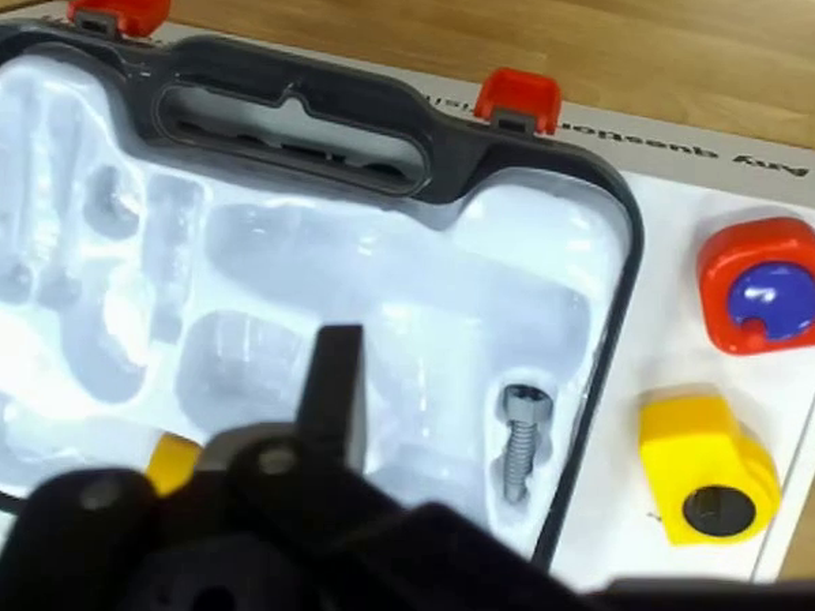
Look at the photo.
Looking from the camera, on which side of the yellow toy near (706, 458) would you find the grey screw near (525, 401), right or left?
Left
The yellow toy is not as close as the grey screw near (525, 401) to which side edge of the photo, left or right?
Left
